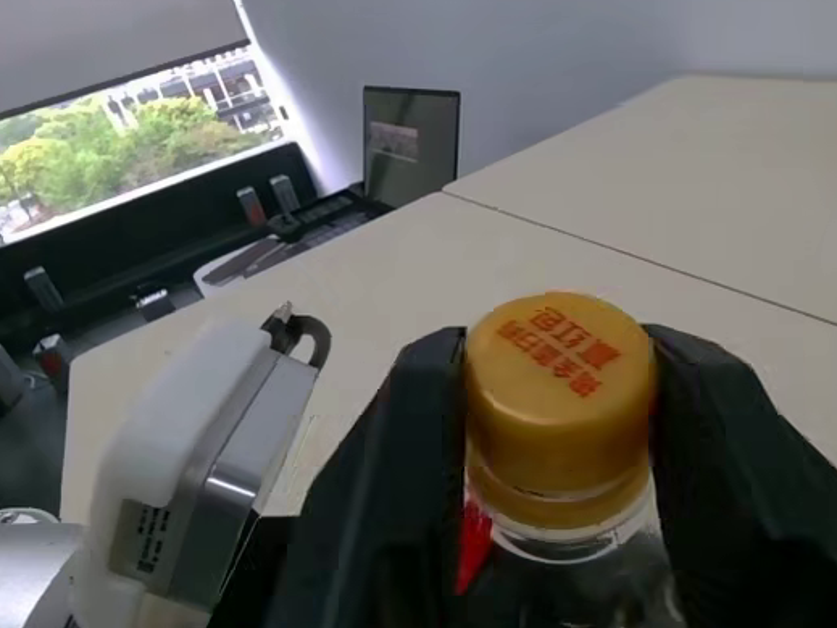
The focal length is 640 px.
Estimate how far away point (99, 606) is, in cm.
9.6
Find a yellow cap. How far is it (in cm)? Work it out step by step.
Position in the image: (560, 365)
Edges: (561, 293), (561, 527)
Apparent size = 527 - 293 = 234 px
True size ≈ 3.4 cm
Depth = focal length · true size / apparent size = 640 · 3.4 / 234 = 9.3 cm
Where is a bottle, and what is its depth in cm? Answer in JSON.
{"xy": [570, 502], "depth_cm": 8.6}
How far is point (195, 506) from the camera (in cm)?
9.0
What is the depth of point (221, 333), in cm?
11.2
